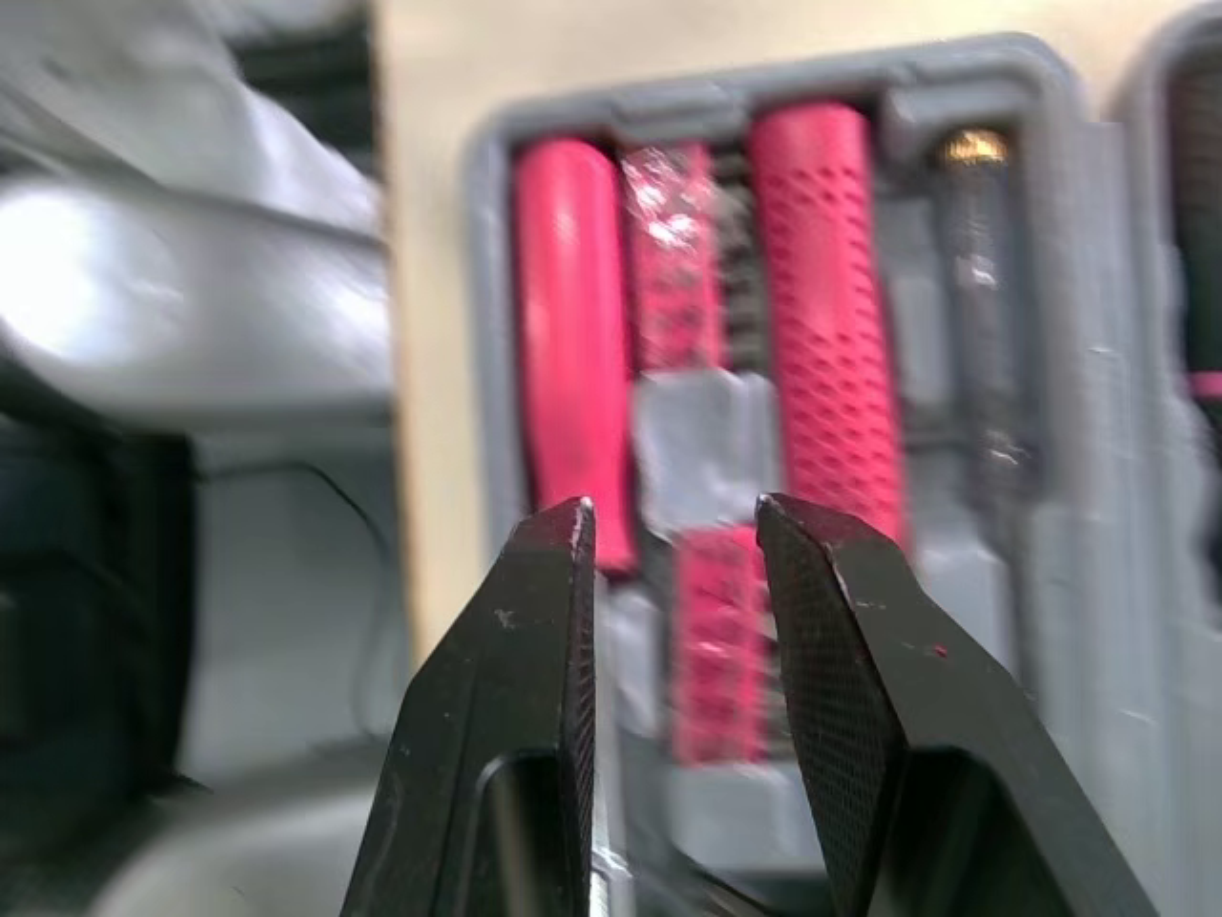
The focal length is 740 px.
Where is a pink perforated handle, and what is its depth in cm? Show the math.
Location: (569, 266)
Edges: (520, 359), (624, 354)
Span in pixels = sqrt((624 - 520)^2 + (359 - 354)^2) = 104 px
Actual span ≈ 2.2 cm
Depth = focal length * actual span / span in pixels = 740 * 2.2 / 104 = 15.7 cm
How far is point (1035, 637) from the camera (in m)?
0.137
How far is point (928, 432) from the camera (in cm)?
14.7
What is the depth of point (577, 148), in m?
0.151
